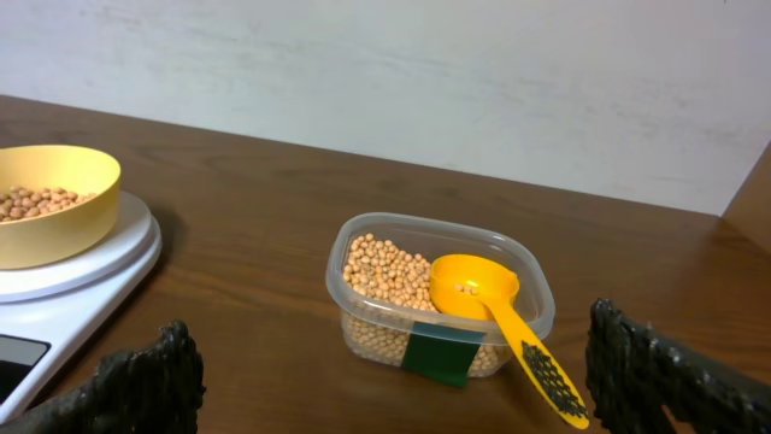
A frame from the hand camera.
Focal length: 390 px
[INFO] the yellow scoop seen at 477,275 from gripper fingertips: 226 millimeters.
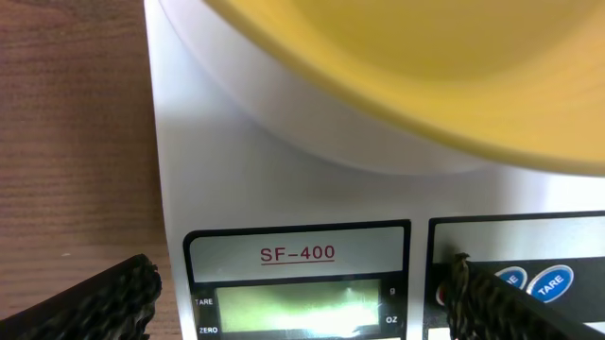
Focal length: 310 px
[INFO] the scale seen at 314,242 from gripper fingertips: 13 millimeters.
